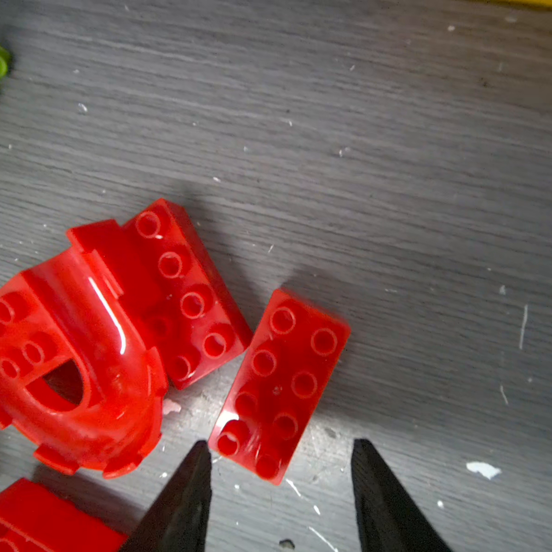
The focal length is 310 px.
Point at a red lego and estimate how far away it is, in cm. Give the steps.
Pixel: (298, 343)
Endpoints: (241, 464), (315, 307)
Size in pixels = √((315 - 241)² + (464 - 307)²) = 174 px
Actual size ≈ 6.3 cm
Depth = focal length × actual size / size in pixels = 310 × 6.3 / 174 = 11.2 cm
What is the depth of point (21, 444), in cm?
15.1
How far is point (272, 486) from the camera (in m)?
0.137
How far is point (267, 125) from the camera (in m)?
0.129
